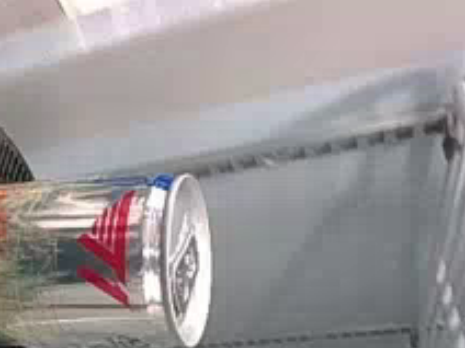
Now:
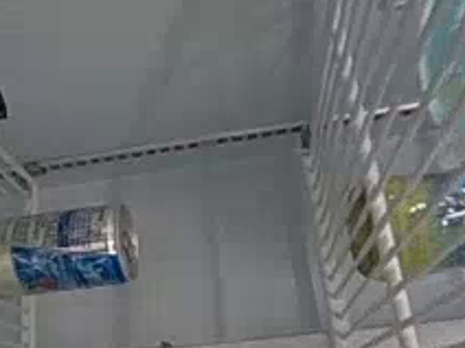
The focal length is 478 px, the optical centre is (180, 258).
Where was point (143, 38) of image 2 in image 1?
[267, 270]
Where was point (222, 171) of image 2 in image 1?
out of view
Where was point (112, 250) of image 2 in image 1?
out of view
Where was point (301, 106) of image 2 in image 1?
[409, 313]
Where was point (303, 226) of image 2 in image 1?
out of view
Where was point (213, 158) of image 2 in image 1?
out of view
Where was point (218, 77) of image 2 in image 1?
[331, 295]
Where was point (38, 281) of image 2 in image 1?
out of view
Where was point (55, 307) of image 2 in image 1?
out of view
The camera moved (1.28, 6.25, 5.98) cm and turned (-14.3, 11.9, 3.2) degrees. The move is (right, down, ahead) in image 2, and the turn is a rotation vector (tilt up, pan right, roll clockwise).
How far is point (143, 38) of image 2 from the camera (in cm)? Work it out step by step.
Same point in image 1: (267, 270)
Lens distortion: small
Without the rotation = (267, 270) rotated by (14.3, -11.9, -3.2) degrees = (164, 147)
Disparity in y = 147 − 38 = 109 px
Pixels from centre = 147 − 258 = -111 px
Depth = (focal length × move down − pixels from centre × move ahead) / disparity = (478 × 6.25 − (-111) × 5.98) / 109 = (2987.5 − (-663.78)) / 109 = 3651.28 / 109 = 33.5 cm
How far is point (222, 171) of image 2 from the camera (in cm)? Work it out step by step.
Same point in image 1: out of view, so can't triangulate
Depth by eye ≈ 48.9 cm
